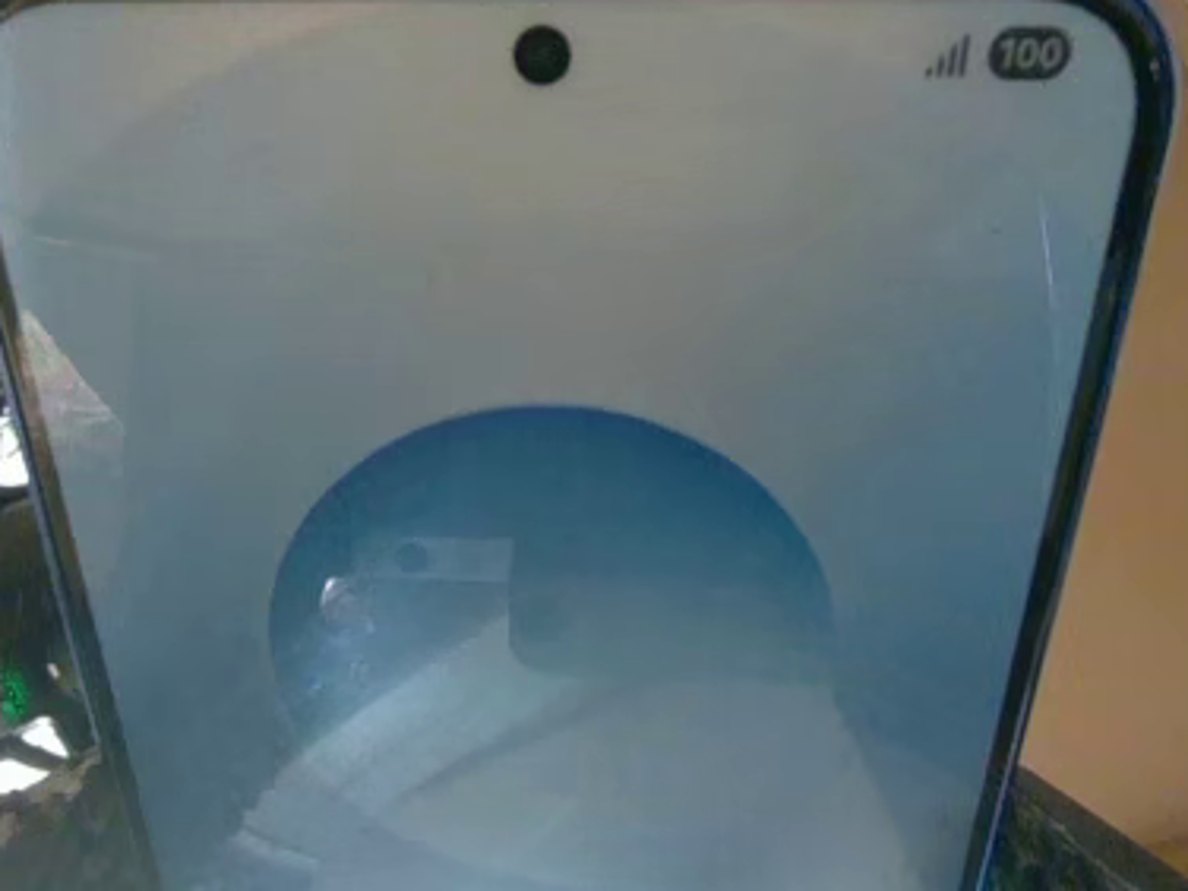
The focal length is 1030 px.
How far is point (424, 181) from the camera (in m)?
0.063
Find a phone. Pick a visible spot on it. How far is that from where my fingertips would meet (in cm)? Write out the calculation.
Where the fingertips would meet: at (571, 813), depth ≈ 9.5 cm
Phone: at (560, 285), depth ≈ 6.6 cm
Forward = object depth − fingertip depth = 6.6 − 9.5 = -2.9 cm
Right of the fingertips ≈ 0.0 cm
Down from the fingertips ≈ -4.4 cm
Total distance = √(forward² + right² + down²) = √((-2.9)² + 0.0² + (-4.4)²) = 5.3 cm
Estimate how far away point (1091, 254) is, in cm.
6.5
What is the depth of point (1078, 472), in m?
0.071
